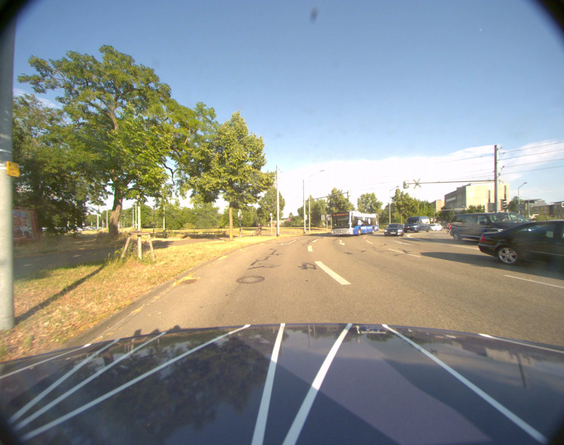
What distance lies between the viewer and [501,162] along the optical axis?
17.4 metres

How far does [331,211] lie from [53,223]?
3906 centimetres

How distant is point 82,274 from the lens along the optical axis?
637 cm

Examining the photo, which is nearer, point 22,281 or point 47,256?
point 22,281

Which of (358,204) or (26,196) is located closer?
(26,196)

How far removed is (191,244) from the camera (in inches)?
644

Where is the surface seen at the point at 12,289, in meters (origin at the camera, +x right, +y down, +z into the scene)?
(-6.69, 1.61, 4.90)

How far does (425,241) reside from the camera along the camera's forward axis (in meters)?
16.8

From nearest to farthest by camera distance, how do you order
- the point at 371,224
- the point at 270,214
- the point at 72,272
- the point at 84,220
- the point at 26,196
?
1. the point at 72,272
2. the point at 26,196
3. the point at 84,220
4. the point at 371,224
5. the point at 270,214

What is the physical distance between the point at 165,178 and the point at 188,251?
5.26 meters

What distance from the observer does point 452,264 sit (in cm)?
760

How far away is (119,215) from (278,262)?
55.1 ft

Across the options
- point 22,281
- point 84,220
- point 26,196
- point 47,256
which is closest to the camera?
point 22,281

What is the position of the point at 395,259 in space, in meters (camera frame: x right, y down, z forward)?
(4.98, 1.56, 8.75)

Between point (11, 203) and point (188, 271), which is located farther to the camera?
point (11, 203)

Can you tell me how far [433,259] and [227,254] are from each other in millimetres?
9769

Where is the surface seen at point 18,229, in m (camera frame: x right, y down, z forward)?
(-13.98, 0.24, 10.45)

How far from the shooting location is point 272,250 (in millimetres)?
12614

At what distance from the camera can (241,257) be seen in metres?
10.1

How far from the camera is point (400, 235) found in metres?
21.8

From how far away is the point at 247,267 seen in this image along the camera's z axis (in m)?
7.77

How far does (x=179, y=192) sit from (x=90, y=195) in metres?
10.9

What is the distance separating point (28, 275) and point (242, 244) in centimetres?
1040
